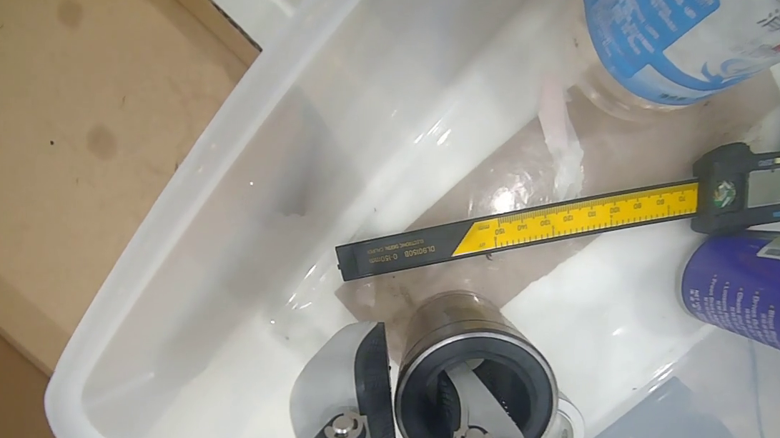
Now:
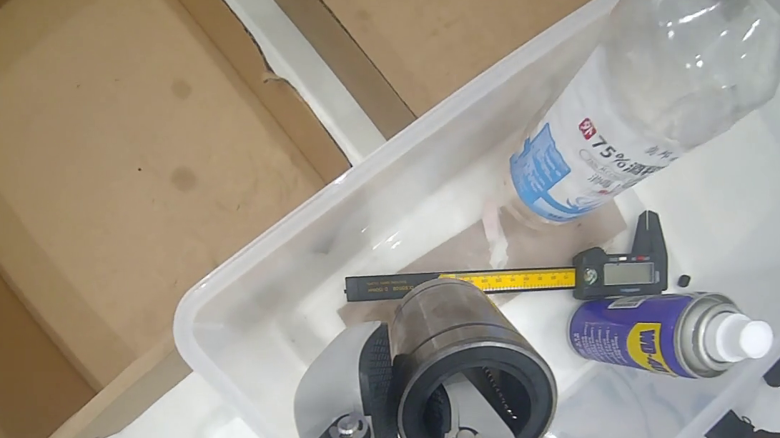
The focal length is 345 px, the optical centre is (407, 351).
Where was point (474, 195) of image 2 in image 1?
[523, 74]
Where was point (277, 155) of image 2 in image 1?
[207, 73]
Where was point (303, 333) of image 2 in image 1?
[297, 327]
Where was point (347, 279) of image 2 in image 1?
[338, 248]
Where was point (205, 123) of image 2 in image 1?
[107, 51]
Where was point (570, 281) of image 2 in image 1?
[689, 205]
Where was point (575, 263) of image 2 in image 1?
[699, 173]
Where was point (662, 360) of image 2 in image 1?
out of view
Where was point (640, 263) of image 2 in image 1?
out of view
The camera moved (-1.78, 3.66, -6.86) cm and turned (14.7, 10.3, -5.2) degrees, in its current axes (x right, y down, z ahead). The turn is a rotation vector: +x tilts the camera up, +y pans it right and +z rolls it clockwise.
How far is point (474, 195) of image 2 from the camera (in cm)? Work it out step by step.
In image 1: (523, 74)
Lens distortion: too large to triangulate
Depth by eye ≈ 23.4 cm
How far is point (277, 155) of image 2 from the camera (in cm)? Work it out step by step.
In image 1: (207, 73)
Lens distortion: too large to triangulate
Depth by eye ≈ 21.7 cm
